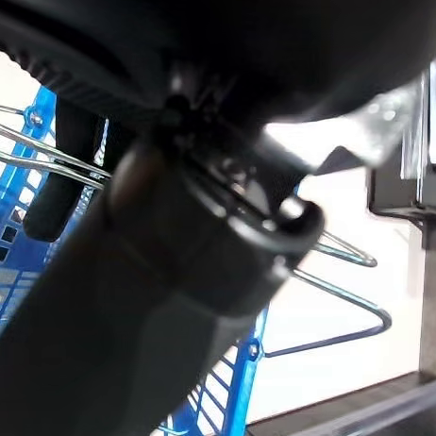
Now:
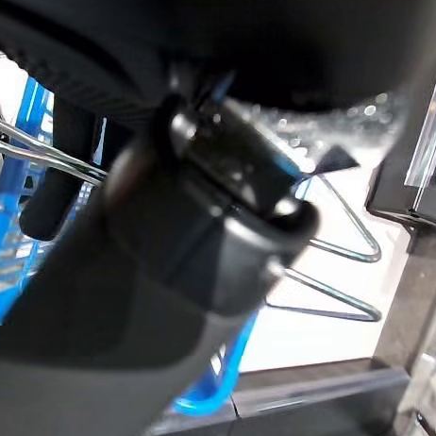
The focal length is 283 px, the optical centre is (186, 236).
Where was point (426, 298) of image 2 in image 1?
out of view
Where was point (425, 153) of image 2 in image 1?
[412, 144]
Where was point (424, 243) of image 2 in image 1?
out of view
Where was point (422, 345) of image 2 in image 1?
out of view
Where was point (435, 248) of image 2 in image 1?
out of view
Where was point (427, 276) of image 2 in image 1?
out of view
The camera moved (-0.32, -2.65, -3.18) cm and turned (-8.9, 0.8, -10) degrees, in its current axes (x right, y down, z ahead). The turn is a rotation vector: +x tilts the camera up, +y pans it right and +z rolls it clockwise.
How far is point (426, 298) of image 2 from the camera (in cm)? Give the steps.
Same point in image 1: out of view, so can't triangulate
Depth ~ 97.2 cm
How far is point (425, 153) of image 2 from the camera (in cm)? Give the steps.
Same point in image 1: (412, 144)
Lens distortion: small
With the camera's turn undone = (412, 144) rotated by (8.9, -0.8, 10) degrees = (434, 138)
Disparity in y = 138 - 153 = -15 px
Pixels from centre = 138 - 236 = -98 px
Depth = (focal length * move down - pixels from centre * move ahead) / disparity = (283 * (-2.65) - (-98) * (-3.18)) / (-15) = (-749.95 - 311.64) / (-15) = -1061.59 / (-15) = 70.8 cm
